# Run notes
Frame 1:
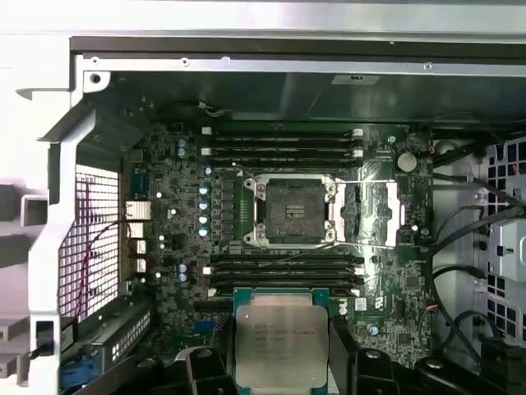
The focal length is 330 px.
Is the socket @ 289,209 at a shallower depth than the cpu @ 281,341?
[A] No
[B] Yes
A
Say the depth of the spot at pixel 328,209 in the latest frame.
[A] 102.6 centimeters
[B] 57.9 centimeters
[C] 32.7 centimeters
C
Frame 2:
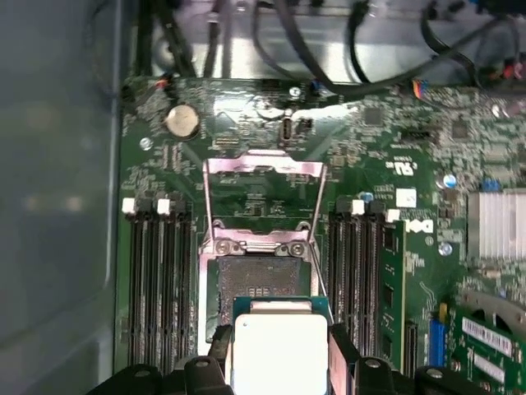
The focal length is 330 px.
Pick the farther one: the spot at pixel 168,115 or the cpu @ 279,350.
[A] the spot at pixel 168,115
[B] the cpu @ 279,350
A
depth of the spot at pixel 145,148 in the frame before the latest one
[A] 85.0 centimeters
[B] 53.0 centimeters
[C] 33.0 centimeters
C
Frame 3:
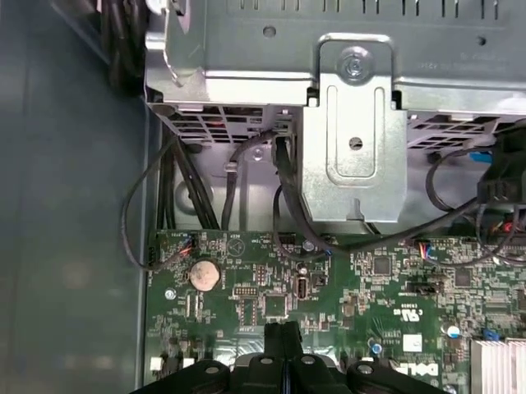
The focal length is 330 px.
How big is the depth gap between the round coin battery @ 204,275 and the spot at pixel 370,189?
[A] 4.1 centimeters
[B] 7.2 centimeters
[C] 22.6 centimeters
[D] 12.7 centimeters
B
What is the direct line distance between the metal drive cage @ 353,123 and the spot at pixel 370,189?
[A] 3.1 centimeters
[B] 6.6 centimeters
A
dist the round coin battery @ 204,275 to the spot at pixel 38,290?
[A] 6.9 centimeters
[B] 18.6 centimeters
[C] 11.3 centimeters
C
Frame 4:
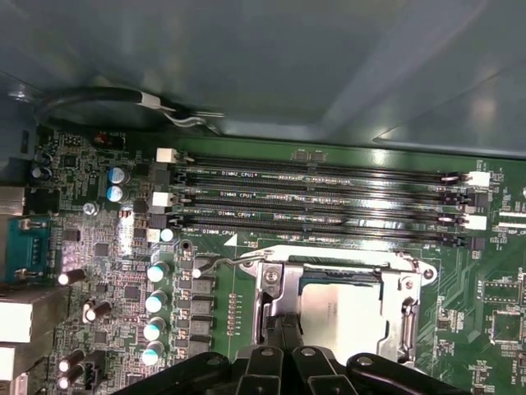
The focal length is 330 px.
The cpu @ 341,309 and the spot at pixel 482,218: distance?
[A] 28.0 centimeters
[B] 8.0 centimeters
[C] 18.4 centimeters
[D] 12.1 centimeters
B
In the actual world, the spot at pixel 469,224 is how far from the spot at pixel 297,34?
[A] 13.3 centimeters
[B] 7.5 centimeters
A
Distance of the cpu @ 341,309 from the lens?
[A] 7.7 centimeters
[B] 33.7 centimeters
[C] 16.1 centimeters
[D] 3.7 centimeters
C
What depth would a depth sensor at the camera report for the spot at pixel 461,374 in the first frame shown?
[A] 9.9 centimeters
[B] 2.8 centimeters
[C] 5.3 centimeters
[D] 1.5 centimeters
A
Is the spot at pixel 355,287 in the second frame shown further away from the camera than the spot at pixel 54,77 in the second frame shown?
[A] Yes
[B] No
A
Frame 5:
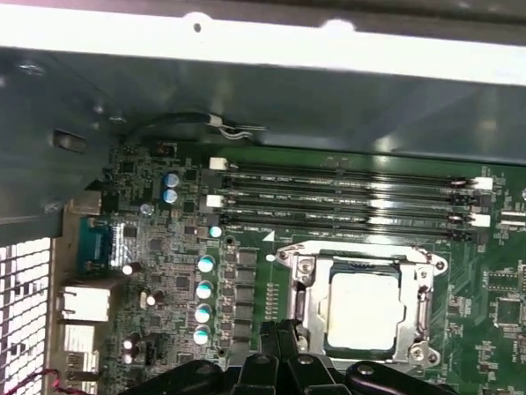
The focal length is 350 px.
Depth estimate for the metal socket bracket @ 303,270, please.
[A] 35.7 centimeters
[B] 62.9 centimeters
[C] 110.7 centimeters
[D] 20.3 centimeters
D
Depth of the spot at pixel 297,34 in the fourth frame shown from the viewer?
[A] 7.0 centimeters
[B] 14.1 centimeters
A
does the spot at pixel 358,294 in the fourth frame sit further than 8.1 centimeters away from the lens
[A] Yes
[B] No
A
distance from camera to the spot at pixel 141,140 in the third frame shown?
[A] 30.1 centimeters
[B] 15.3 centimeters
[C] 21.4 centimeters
C
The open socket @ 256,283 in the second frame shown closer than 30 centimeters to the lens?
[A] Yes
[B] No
A
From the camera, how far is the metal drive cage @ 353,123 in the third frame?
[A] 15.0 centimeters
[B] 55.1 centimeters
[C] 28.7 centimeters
A
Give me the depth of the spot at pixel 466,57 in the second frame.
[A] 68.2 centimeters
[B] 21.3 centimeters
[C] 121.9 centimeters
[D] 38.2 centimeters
B
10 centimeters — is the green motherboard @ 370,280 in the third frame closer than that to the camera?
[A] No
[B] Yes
A
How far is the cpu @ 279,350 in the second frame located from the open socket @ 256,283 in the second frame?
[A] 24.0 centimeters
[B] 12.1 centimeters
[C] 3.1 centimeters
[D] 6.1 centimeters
D
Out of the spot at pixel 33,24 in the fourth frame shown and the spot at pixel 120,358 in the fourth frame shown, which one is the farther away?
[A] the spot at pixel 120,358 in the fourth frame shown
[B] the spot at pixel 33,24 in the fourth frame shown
A
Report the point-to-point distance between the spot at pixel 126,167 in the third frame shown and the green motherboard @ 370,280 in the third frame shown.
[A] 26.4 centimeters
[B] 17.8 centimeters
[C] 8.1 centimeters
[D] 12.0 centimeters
B
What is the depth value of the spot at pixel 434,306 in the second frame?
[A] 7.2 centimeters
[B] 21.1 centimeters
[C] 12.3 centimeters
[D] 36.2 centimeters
B
